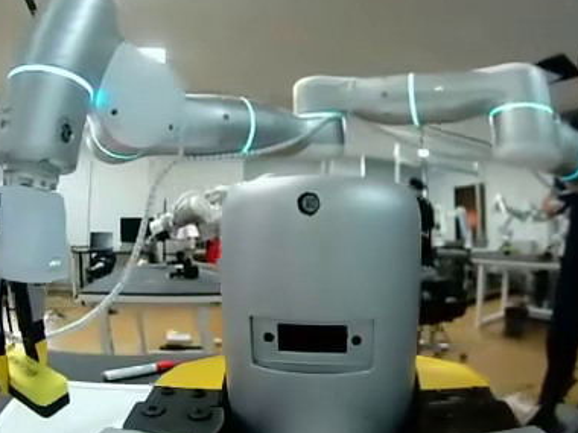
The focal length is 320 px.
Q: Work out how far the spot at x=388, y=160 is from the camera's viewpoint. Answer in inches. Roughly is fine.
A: The spot at x=388, y=160 sits about 185 in away.
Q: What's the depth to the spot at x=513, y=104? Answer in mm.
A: About 410 mm.
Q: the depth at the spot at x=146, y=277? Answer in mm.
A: Maybe 1687 mm.
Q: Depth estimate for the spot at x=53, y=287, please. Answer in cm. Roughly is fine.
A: Close to 367 cm.
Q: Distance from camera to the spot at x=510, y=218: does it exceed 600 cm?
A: No
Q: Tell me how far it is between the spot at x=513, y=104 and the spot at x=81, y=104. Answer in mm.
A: Roughly 583 mm in a straight line.
